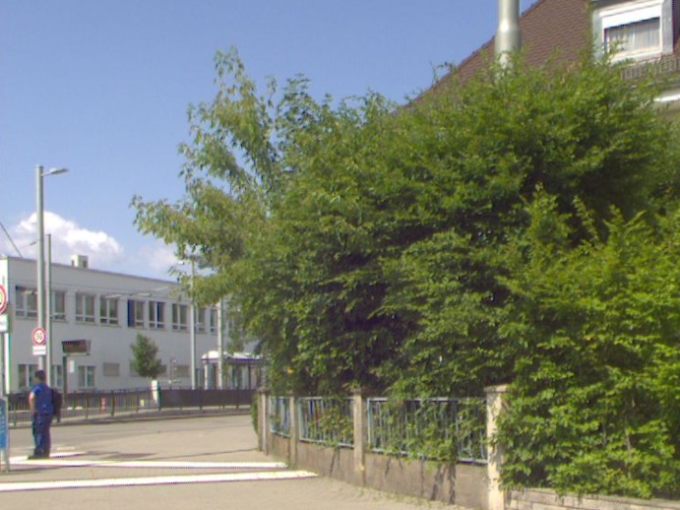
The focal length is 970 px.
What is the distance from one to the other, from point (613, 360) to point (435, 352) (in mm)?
2044

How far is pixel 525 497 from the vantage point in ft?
30.0

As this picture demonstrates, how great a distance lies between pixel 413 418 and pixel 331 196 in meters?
2.75

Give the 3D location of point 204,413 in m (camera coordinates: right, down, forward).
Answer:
(-5.84, 6.56, 41.18)

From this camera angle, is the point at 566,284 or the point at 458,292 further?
the point at 458,292

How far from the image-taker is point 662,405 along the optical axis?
8.13m

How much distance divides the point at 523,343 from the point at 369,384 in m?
3.76

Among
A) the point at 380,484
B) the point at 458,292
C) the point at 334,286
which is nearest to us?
the point at 458,292

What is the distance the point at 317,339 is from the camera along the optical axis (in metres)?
13.3

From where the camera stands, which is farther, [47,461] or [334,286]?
[47,461]

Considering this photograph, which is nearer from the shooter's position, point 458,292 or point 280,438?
point 458,292

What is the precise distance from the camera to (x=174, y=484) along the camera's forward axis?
13224 millimetres

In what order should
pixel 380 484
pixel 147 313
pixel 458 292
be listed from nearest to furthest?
pixel 458 292 → pixel 380 484 → pixel 147 313

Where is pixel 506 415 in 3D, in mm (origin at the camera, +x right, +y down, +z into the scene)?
(1640, 1520, 9425)

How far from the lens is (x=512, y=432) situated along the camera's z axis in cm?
941

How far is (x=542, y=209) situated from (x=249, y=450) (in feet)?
40.0

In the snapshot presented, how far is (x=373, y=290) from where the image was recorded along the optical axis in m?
11.9

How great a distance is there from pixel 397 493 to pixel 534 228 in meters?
3.90

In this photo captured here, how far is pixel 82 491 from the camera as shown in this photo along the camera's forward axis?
1249cm

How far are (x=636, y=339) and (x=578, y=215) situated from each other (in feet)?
8.27

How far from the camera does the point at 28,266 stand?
66.6 metres

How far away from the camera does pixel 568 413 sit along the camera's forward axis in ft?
29.8

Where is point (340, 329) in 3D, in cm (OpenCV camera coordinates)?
(0, 95, 1273)
